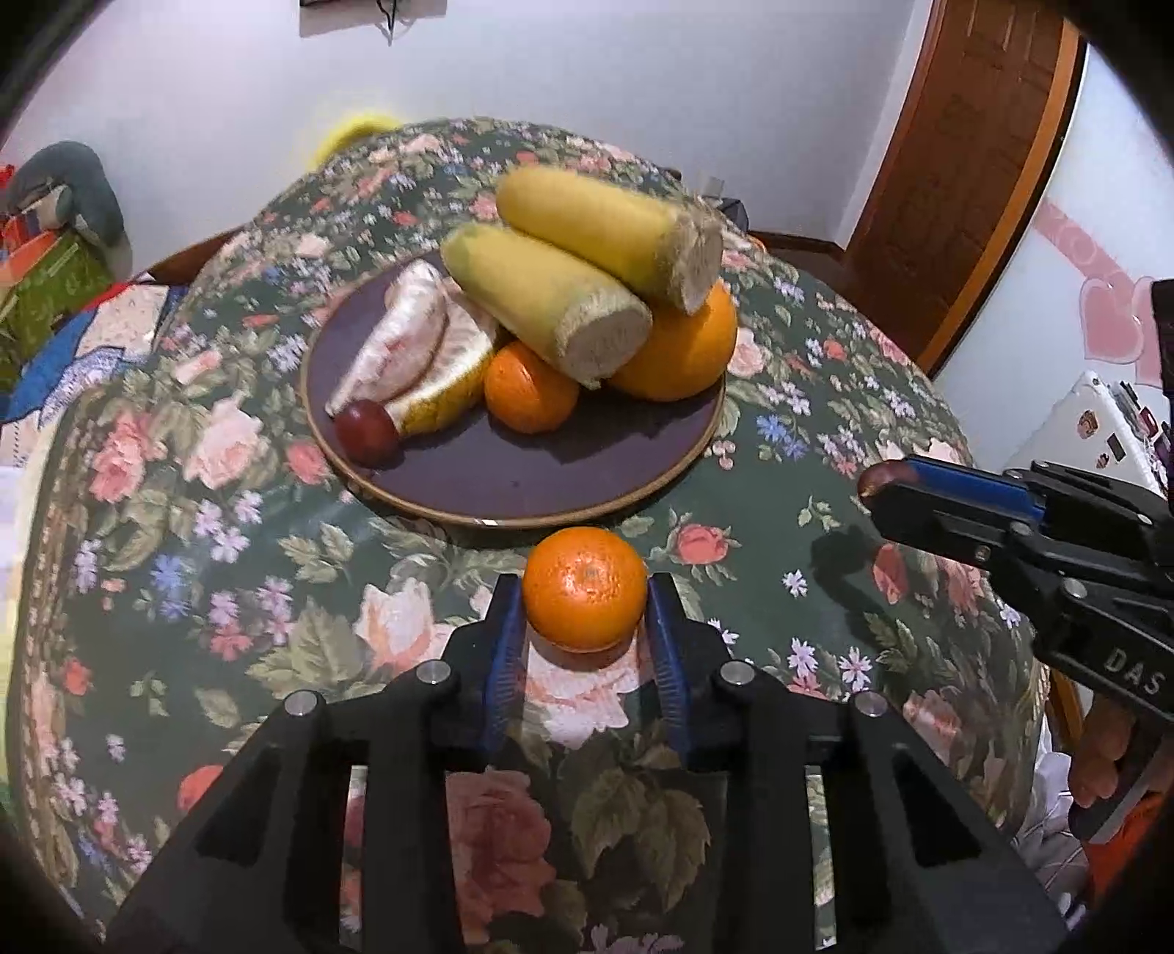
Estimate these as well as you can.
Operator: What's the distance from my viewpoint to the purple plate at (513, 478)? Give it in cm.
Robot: 16.5 cm.
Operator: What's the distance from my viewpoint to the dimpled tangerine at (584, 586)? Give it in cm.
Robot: 10.6 cm.
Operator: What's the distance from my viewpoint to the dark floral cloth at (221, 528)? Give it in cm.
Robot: 13.1 cm.
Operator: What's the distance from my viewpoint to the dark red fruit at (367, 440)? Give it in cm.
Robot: 14.1 cm.
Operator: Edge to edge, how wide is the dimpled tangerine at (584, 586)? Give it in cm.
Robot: 3.2 cm.
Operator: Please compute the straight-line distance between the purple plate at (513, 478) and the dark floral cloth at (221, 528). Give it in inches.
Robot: 4.8 in.
